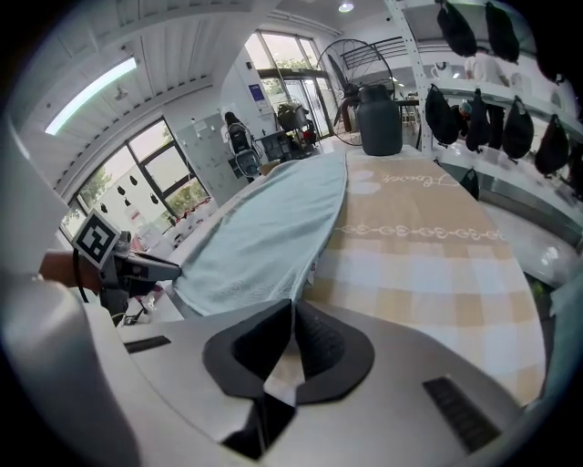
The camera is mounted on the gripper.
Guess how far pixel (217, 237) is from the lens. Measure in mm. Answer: 268 millimeters.
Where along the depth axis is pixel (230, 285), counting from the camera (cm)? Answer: 15.4 centimeters.
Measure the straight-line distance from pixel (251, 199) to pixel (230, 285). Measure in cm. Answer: 29.1 centimeters.
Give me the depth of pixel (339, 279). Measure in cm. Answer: 13.3 centimeters.
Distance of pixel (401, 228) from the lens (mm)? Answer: 149 millimeters.
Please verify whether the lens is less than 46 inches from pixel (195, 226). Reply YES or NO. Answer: NO.
